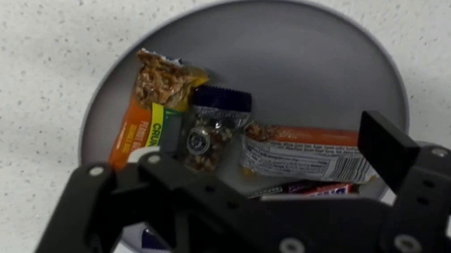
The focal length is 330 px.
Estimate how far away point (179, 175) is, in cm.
10.3
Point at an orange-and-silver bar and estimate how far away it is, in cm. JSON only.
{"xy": [305, 155], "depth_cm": 24.9}
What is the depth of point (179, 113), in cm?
22.5
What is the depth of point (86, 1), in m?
0.21
